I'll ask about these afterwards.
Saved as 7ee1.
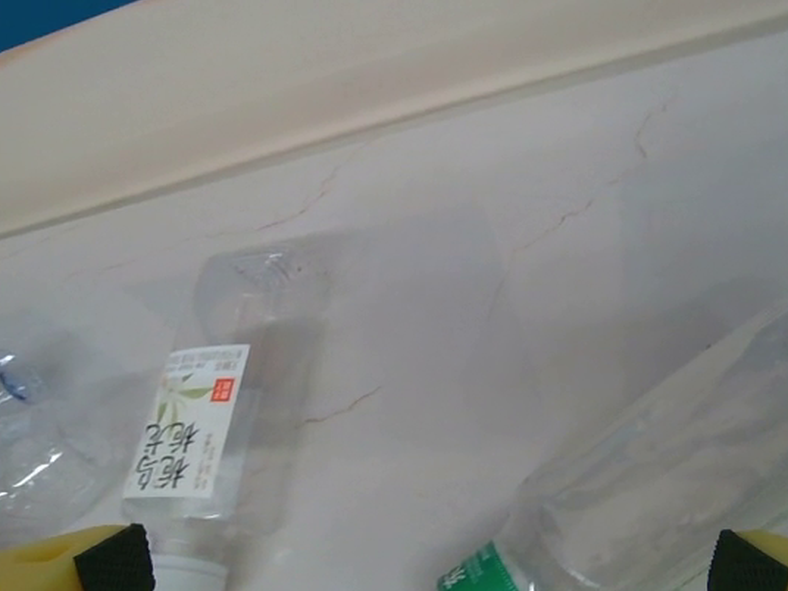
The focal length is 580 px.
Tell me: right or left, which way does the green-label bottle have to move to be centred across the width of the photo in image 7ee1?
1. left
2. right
1

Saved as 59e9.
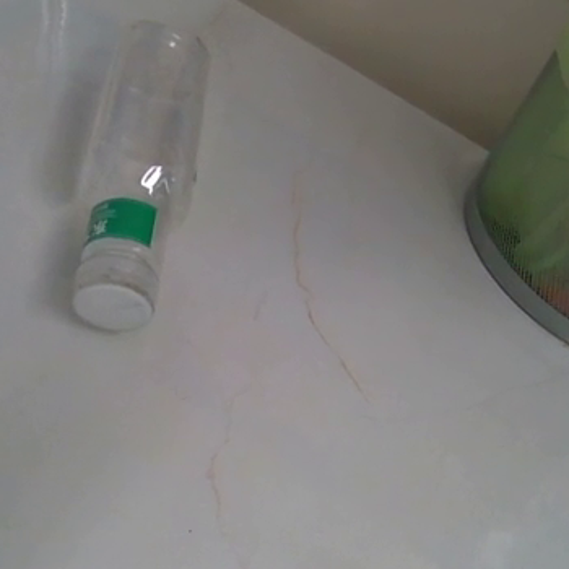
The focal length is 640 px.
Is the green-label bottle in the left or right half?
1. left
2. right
1

